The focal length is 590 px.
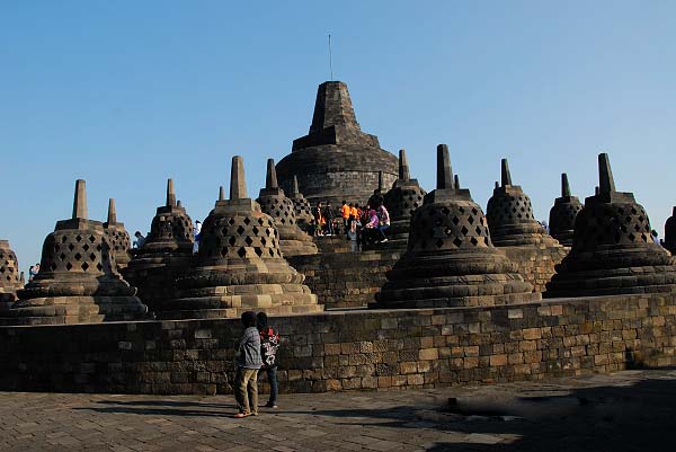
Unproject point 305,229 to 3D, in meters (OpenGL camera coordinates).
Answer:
(-1.24, -0.13, -22.67)

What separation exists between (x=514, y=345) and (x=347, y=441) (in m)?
3.98

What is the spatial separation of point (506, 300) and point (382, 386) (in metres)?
2.71

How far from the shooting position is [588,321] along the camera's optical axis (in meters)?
9.01

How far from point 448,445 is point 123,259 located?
56.7ft

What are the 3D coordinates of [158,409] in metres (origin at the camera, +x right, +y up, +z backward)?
(-2.22, -2.27, -7.25)

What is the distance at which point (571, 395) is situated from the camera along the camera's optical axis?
731 cm

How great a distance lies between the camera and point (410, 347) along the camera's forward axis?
27.1 feet

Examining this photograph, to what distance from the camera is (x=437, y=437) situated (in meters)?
5.41

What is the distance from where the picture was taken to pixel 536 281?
1573cm

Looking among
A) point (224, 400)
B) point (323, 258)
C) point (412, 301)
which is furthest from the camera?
point (323, 258)

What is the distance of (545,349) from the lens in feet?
28.5

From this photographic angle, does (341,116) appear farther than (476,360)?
Yes

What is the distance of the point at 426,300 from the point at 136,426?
4837mm

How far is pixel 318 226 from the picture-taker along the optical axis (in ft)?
74.3

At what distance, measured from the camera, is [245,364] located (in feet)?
22.0

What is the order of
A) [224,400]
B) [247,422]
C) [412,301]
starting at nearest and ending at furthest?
[247,422], [224,400], [412,301]

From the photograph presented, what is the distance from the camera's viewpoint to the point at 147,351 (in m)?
8.47

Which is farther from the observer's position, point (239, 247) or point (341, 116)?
point (341, 116)

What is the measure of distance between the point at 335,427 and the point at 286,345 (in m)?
2.35

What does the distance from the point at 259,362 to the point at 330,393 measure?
1.64 meters

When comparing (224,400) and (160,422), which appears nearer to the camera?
(160,422)

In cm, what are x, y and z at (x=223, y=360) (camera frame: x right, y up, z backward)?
(-161, -188, -823)
